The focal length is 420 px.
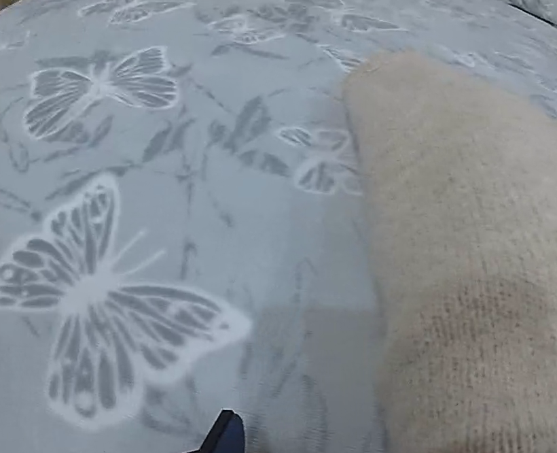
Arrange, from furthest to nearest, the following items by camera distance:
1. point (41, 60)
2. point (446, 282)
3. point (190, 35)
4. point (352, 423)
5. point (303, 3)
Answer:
point (303, 3) → point (190, 35) → point (41, 60) → point (352, 423) → point (446, 282)

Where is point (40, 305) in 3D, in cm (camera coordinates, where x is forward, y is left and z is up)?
(14.9, 9.8, -2.7)

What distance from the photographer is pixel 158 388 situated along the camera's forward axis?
133mm

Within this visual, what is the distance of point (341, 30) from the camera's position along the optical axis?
0.422 m

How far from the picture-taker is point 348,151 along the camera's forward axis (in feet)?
0.807

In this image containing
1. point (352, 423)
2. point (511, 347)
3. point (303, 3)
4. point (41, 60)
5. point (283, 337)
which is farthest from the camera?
point (303, 3)

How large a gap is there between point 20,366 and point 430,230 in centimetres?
15.5

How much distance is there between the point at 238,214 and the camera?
0.196 metres

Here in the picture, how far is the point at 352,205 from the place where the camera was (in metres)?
0.211

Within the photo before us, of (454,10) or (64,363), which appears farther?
(454,10)

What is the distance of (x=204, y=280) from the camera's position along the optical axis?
6.57 inches

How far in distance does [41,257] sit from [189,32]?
0.896ft

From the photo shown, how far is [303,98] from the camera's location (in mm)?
287

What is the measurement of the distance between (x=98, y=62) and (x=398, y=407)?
0.328 meters

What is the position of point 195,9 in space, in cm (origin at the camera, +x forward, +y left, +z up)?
(41.3, 9.7, 24.1)

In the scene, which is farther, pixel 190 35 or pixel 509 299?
pixel 190 35

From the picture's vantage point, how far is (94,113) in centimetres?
24.7

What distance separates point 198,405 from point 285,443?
0.032 m

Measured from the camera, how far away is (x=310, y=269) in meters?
0.178

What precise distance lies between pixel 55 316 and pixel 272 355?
0.088m

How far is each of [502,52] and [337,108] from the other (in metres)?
0.422

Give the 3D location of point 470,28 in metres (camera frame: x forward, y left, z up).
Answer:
(0.593, -0.298, 0.346)
